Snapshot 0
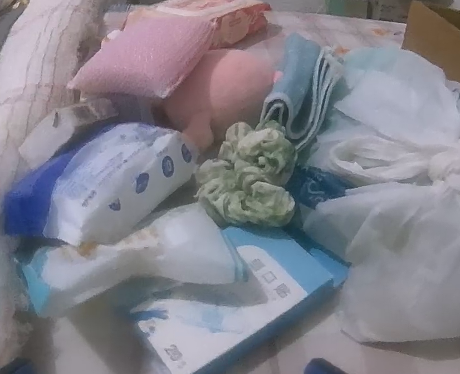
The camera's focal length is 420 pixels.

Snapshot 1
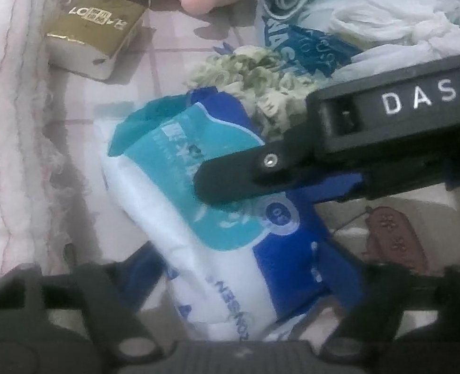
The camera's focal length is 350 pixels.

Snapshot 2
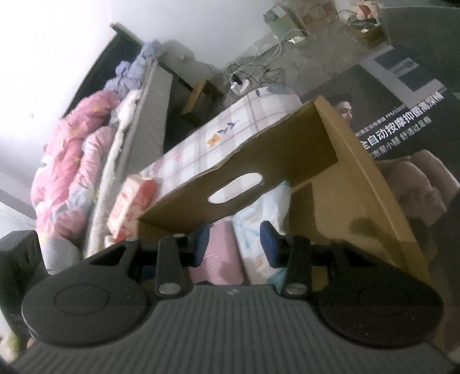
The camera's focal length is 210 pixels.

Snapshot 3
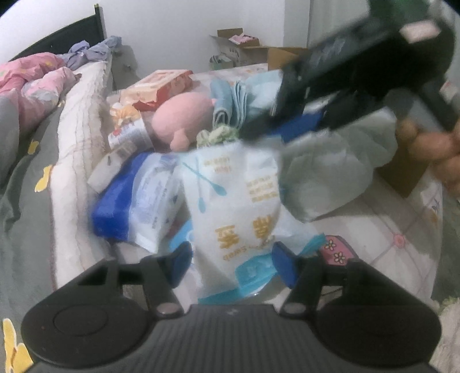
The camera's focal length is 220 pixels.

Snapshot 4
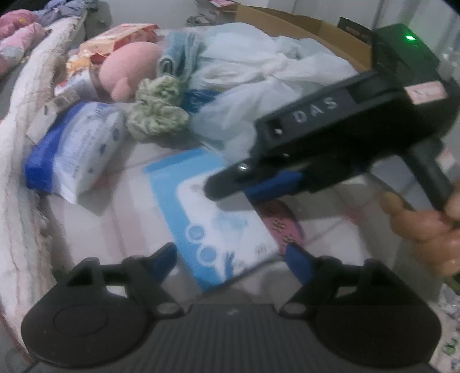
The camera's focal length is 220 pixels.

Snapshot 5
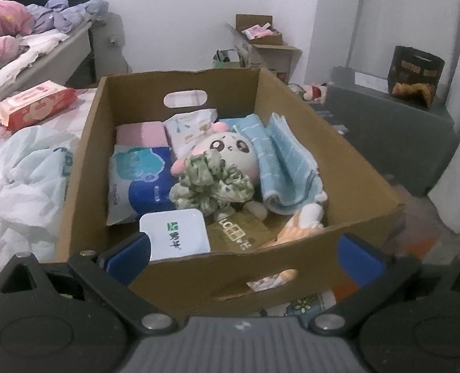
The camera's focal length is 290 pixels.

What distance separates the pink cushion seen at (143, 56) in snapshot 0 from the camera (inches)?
11.9 inches.
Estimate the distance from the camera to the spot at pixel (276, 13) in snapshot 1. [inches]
10.8 inches.
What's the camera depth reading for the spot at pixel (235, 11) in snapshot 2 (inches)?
48.2 inches.
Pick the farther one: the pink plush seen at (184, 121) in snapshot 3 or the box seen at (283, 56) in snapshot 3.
The box.
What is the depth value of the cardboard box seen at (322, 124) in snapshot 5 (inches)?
12.9 inches.
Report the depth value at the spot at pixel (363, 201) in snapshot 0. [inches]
9.2 inches.
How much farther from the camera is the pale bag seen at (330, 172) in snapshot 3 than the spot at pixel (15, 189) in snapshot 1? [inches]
3.0 inches.
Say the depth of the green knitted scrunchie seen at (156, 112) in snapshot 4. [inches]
7.8 inches.
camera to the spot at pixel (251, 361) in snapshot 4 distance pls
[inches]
1.5 inches.
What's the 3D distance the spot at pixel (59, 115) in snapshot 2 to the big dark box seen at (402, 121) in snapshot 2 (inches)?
106.7 inches.
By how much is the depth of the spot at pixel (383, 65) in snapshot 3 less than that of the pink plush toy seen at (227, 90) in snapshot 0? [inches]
9.4 inches.
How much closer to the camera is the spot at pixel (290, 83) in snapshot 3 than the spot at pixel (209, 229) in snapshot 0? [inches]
4.6 inches.
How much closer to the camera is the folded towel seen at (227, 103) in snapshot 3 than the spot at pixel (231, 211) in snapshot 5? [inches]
2.0 inches.
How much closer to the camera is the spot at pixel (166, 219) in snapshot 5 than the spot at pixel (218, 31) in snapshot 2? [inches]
42.1 inches.
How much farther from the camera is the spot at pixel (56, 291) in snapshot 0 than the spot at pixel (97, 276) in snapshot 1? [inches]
3.6 inches.
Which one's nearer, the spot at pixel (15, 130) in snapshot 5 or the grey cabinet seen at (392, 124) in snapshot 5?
The spot at pixel (15, 130) in snapshot 5.
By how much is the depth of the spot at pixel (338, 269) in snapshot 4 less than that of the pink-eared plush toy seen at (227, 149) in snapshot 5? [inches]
10.0 inches.
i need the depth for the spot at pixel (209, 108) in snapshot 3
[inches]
11.4 inches.
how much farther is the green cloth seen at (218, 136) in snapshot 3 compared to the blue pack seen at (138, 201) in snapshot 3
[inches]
1.4 inches.
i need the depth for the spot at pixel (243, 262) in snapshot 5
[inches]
7.9 inches.
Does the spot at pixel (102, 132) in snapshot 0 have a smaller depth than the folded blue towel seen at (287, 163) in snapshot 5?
Yes.
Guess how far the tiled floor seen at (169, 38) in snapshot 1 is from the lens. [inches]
10.7 inches.
